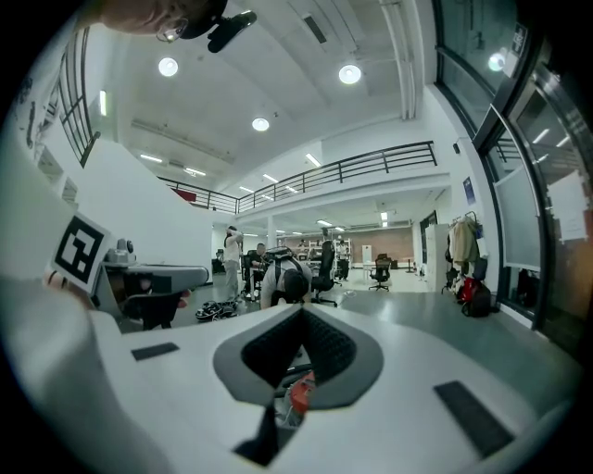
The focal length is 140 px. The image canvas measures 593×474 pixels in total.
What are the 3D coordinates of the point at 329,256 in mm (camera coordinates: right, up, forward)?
(478, -376, 2371)

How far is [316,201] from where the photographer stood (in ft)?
13.58

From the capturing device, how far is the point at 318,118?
3941mm

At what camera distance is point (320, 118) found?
3906mm

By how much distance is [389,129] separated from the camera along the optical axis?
10.529 ft

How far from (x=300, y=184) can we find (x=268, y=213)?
5.380ft

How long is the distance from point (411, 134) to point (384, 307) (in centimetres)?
455.2

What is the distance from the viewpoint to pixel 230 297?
2530 mm

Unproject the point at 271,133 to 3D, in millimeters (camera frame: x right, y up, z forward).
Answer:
(-1201, 4091, 4836)

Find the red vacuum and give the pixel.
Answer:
[299, 392]

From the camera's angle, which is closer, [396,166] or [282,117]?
[396,166]

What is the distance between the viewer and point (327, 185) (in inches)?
166.74

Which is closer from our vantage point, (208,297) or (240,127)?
(208,297)

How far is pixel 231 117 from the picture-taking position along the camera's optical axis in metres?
4.04

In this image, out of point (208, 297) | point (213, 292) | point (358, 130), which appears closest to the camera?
point (208, 297)

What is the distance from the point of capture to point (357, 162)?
364.9cm

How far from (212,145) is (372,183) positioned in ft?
23.31

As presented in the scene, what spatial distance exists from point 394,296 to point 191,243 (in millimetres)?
5497
